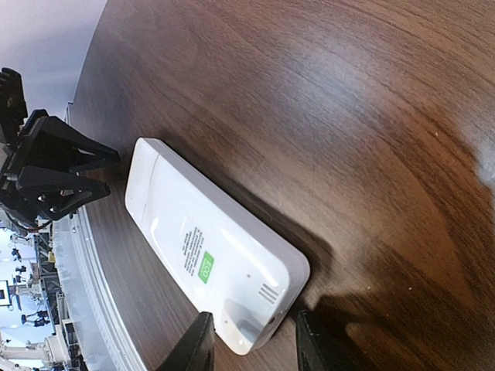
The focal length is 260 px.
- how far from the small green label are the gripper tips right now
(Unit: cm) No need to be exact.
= 3
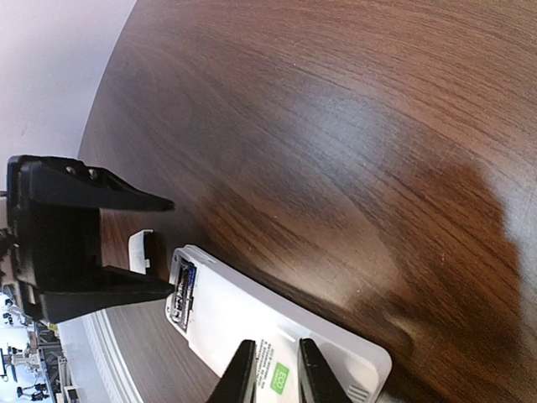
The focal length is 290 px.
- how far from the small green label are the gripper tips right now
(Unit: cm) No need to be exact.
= 2
